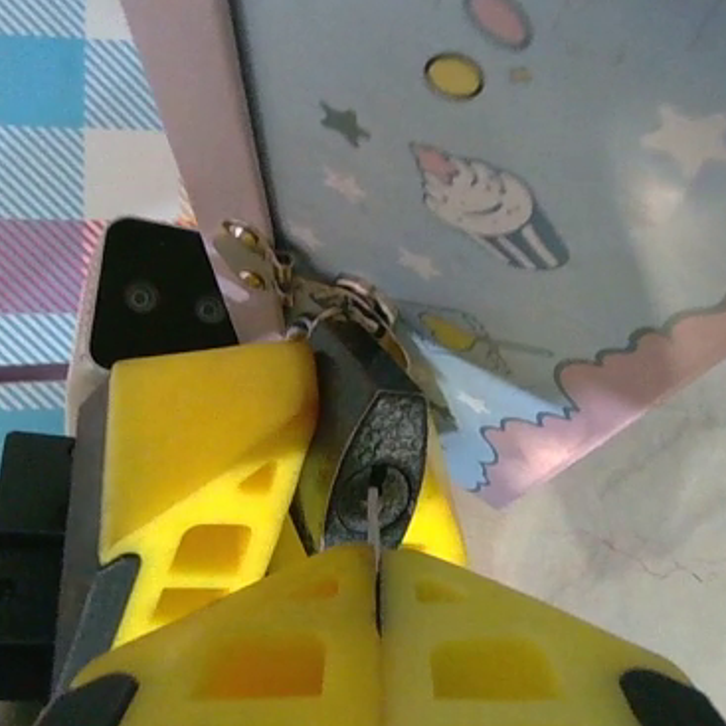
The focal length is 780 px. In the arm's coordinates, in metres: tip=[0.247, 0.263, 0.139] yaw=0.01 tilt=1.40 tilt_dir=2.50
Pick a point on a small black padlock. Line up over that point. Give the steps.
Small black padlock: at (368, 442)
Spot straight below the gripper: right of the image
Offset right in the image ≈ -0.008 m
Offset up in the image ≈ 0.017 m
Image right, in the arm's axes = (cos(yaw), sin(yaw)) = (cos(0.01), sin(0.01)) = (1.000, 0.010)
Image up, in the arm's axes = (-sin(yaw), cos(yaw)) = (-0.010, 1.000)
Move = offset right × image right + offset up × image up = -0.008 × (1.000, 0.010) + 0.017 × (-0.010, 1.000) = (-0.008, 0.017) m
New position = tip + move = (0.247, 0.263) + (-0.008, 0.017) = (0.239, 0.280) m
Length of the move = √((-0.008)² + 0.017²) = 0.019 m
Already lined up (within 0.02 m)? 0.019 < 0.02, so yes
